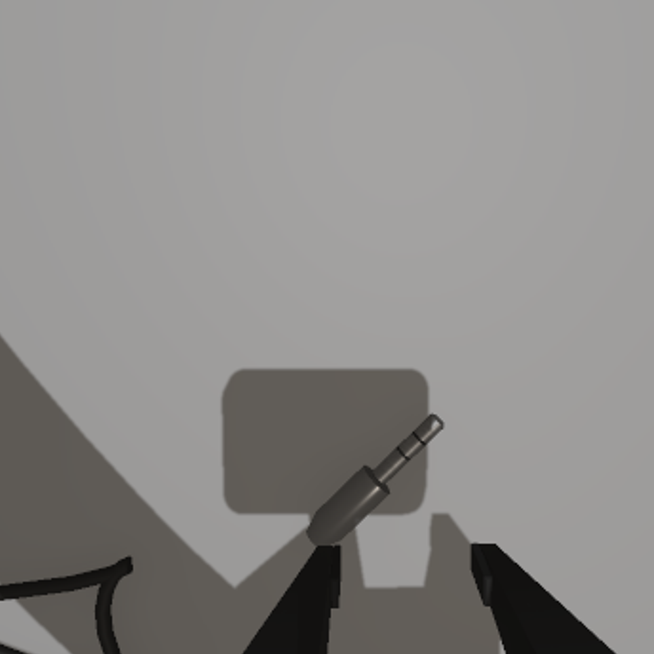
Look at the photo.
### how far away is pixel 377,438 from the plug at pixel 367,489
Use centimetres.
About 2 cm

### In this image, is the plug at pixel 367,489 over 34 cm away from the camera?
No

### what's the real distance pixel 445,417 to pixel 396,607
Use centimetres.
About 7 cm

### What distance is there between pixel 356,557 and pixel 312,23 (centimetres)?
About 18 cm

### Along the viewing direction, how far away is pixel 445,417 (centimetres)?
About 21 cm

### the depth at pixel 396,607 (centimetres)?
About 22 cm

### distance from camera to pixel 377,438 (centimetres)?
About 21 cm

